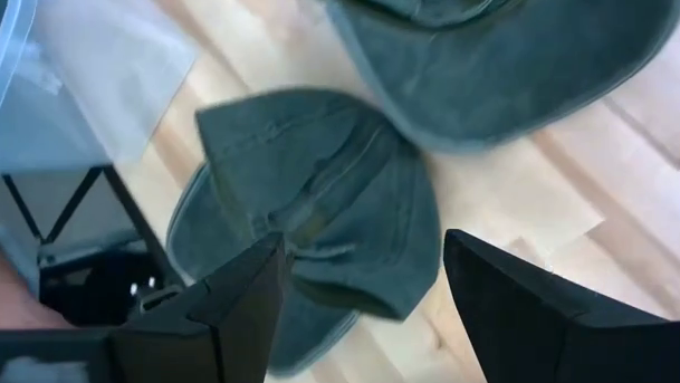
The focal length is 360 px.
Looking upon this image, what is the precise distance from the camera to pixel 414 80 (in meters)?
0.230

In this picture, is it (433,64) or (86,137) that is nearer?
(433,64)

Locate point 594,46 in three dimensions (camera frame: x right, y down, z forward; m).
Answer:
(0.139, -0.079, 0.196)

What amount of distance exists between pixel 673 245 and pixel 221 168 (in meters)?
0.282

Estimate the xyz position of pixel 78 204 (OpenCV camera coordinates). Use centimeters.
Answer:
(-31.5, 1.6, 43.0)

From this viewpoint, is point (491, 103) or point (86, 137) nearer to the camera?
point (491, 103)

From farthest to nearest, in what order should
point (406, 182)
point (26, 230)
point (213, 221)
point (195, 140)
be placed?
point (26, 230), point (195, 140), point (213, 221), point (406, 182)

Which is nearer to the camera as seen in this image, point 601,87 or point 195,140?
point 601,87

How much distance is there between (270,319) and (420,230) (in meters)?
0.176

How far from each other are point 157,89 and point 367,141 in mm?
234

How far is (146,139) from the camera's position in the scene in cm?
37.1

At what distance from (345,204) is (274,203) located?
59 mm

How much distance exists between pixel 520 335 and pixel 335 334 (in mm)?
190

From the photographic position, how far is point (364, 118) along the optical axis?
0.856ft

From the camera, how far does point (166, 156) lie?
1.186 ft

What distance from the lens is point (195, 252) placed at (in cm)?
31.1

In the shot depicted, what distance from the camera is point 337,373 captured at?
29.9 cm

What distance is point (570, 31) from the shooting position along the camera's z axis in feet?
0.664

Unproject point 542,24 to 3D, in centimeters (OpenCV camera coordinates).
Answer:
(11.7, -9.7, 20.8)

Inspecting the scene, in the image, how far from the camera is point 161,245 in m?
0.373

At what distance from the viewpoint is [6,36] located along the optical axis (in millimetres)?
203

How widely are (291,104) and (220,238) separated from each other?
5.16 inches

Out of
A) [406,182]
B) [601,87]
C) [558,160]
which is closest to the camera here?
[601,87]
